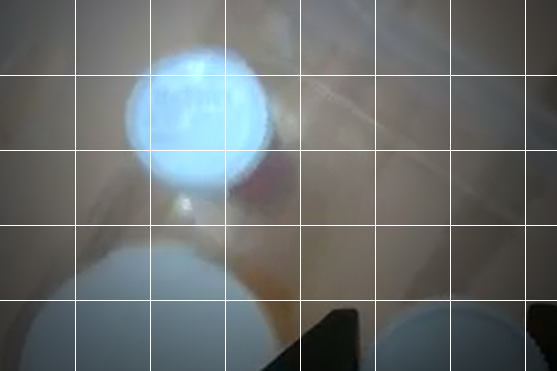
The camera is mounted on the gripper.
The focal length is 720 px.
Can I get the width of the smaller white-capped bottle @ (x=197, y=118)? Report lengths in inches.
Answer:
roughly 1.1 in
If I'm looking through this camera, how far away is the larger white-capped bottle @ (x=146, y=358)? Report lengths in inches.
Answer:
roughly 4.9 in
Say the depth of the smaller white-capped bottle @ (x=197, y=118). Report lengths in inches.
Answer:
roughly 5.2 in
